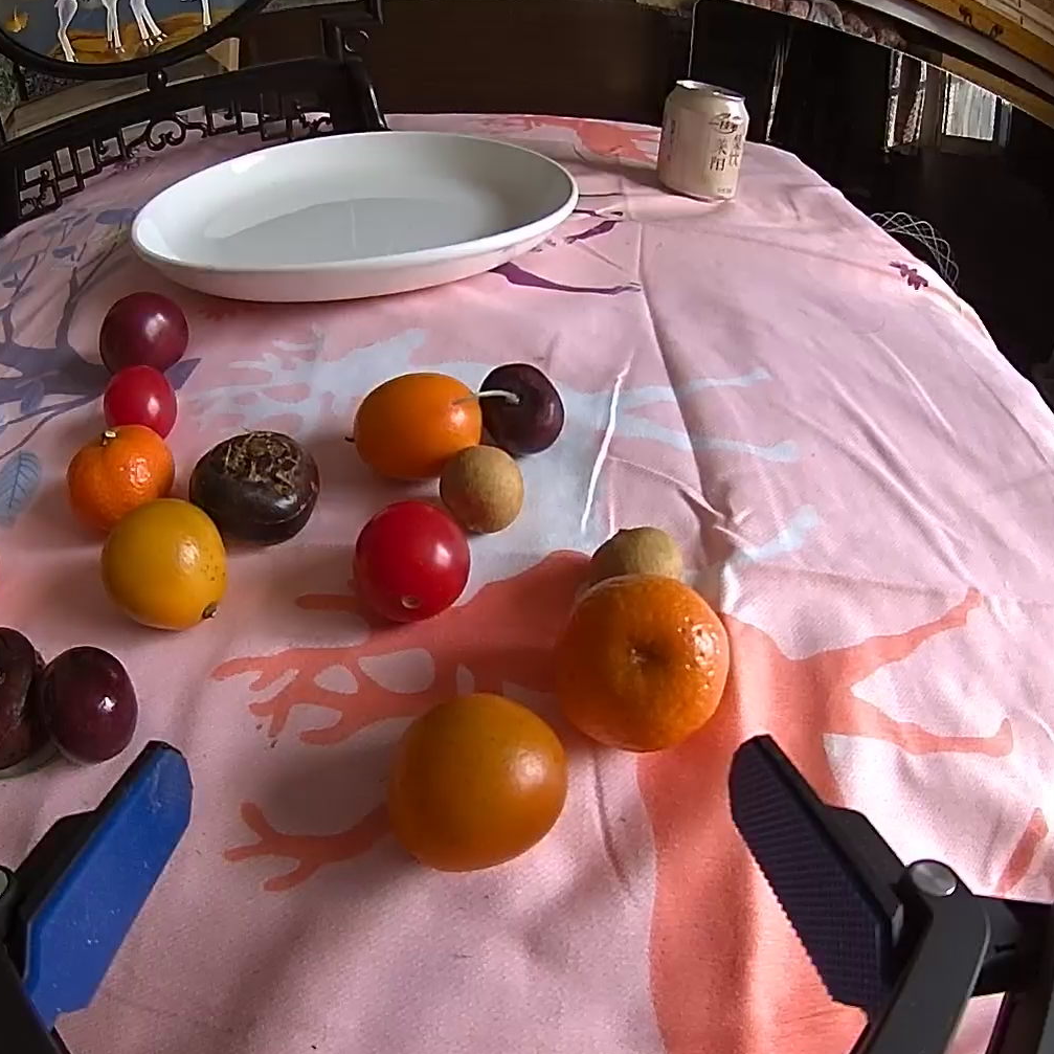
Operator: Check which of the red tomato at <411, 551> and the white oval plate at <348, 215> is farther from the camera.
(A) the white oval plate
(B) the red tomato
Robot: A
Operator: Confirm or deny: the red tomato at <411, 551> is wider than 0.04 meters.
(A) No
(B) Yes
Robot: A
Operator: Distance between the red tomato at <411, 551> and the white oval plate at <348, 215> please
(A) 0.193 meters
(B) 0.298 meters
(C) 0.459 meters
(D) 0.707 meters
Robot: B
